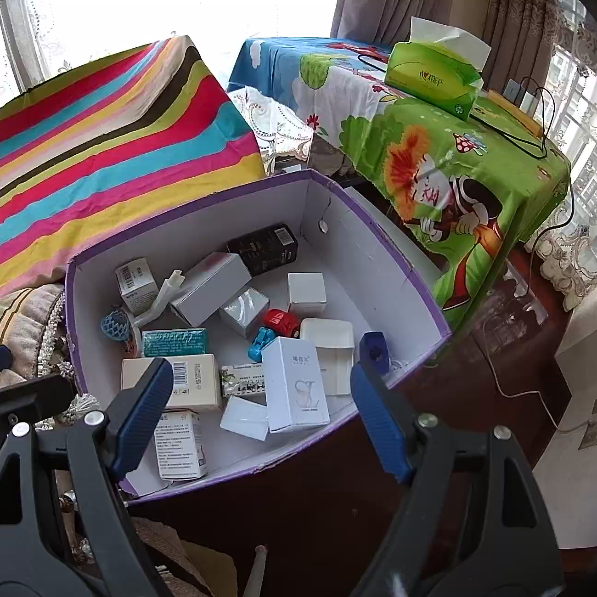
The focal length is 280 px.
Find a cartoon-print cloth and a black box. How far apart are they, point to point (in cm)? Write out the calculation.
Cartoon-print cloth: pixel (468, 194), depth ≈ 24.5 cm
Black box: pixel (264, 249), depth ≈ 34.5 cm
Offset in the image plane ≈ 23.8 cm
Depth offset = 34.5 - 24.5 = 10.0 cm
Total distance = √(offset in the image plane² + depth offset²) = √(23.8² + 10.0²) = 25.8 cm
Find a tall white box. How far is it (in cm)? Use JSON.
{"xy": [295, 390], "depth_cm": 23.1}
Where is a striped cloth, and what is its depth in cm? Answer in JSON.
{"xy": [137, 133], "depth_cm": 41.0}
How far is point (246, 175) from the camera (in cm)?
32.6
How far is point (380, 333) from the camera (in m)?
0.30
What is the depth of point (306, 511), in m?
0.64
